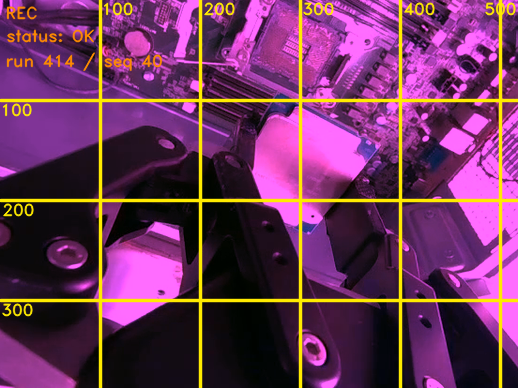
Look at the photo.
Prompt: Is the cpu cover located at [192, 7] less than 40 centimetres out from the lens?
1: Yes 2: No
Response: 1

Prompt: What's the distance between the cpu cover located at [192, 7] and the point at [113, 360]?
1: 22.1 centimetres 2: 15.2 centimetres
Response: 1

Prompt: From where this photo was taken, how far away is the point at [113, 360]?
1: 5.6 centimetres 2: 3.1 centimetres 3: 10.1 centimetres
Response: 1

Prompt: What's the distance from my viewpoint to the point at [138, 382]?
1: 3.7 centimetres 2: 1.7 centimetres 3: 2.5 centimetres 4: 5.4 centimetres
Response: 4

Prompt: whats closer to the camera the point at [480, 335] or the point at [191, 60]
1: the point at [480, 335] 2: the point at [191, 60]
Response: 1

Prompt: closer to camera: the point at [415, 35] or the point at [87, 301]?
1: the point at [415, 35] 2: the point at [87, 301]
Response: 2

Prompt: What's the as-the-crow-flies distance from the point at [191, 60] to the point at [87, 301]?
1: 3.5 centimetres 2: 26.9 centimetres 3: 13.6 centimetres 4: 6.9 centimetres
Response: 2

